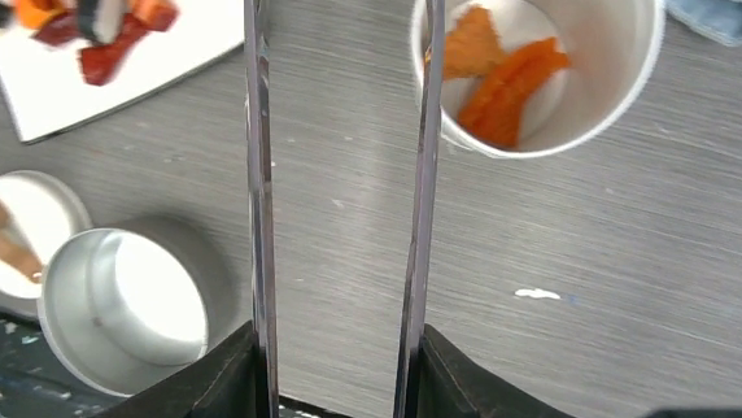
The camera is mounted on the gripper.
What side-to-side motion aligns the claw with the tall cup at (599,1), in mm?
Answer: right 137 mm
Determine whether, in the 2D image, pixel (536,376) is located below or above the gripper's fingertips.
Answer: below
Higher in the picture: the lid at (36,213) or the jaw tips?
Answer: the lid at (36,213)
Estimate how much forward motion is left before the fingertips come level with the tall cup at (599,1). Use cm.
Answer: 19.9 cm
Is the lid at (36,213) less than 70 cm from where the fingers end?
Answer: yep
